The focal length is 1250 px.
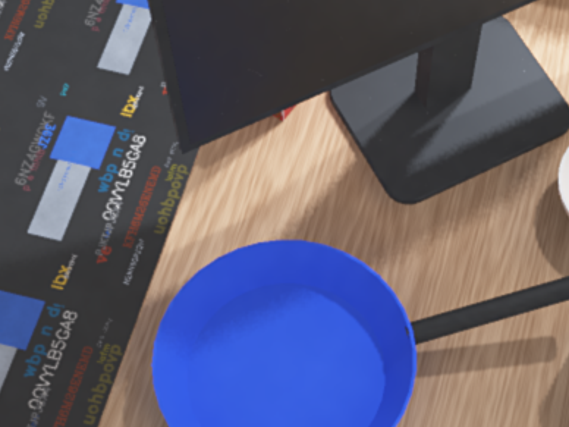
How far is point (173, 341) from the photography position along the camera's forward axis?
45.93 inches

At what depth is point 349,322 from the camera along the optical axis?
1195mm

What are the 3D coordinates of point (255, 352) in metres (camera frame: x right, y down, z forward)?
(-0.027, 0.132, 1.184)

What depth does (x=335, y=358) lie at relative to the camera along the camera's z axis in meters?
1.178

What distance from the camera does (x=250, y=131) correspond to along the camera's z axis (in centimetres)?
130.2

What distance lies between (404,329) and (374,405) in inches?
3.00

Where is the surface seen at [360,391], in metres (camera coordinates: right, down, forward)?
(0.070, 0.166, 1.162)

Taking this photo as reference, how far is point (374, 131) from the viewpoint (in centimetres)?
128.6

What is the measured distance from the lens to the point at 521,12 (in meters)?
1.363

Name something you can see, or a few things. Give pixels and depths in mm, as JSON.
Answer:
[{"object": "pan", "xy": [301, 358], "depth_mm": 1179}]

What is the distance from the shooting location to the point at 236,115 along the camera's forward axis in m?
1.117

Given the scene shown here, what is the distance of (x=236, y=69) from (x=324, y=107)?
0.268 m

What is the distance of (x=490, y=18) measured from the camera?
118.4 cm
